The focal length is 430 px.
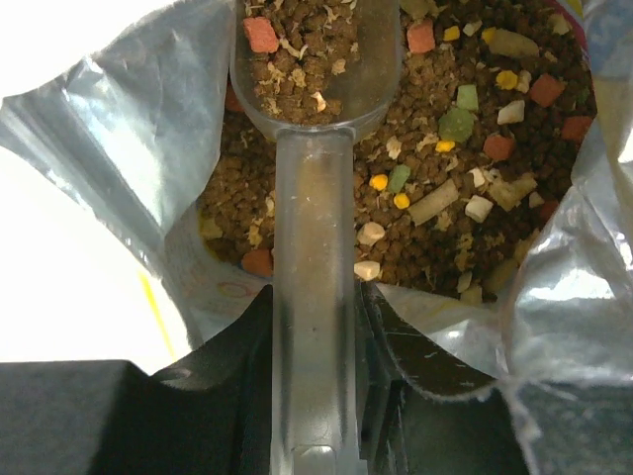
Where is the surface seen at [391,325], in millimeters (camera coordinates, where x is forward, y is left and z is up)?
(110, -19, -23)

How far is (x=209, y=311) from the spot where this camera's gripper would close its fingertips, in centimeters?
6.7

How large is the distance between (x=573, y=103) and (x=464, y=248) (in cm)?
9.2

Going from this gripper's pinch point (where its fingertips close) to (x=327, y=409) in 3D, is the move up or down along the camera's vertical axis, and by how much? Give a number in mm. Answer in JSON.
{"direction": "down", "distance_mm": 27}

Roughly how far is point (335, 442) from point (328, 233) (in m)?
0.06

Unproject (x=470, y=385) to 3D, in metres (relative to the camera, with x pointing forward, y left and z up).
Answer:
(0.072, -0.026, -0.025)

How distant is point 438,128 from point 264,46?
10.4cm

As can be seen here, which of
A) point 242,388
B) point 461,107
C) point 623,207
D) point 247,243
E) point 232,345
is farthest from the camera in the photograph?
point 247,243

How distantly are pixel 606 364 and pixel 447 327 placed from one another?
52 mm

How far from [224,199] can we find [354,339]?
132mm

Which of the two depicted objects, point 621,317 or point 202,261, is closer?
point 621,317

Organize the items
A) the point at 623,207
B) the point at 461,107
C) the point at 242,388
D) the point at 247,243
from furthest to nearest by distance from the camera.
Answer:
the point at 247,243
the point at 461,107
the point at 623,207
the point at 242,388

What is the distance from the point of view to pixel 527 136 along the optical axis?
218 mm

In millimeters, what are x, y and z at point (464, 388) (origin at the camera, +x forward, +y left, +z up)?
(71, -25, -25)

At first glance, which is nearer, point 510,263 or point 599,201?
point 599,201

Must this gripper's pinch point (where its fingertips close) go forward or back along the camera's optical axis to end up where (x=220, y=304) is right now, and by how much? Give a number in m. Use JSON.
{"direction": "forward", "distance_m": 0.051}

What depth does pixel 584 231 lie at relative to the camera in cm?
14.1

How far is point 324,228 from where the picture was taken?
0.12 metres

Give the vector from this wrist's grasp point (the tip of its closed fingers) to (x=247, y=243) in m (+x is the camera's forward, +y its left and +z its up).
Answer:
(0.088, 0.040, 0.016)

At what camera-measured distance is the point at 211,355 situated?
3.44 inches

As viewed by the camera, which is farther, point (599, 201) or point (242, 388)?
point (599, 201)

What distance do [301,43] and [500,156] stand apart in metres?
0.12

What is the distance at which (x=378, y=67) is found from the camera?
0.500ft

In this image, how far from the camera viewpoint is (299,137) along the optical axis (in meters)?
0.13

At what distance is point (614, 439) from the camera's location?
0.103ft

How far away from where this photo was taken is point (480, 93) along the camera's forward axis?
0.709 ft

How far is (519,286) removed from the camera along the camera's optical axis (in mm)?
147
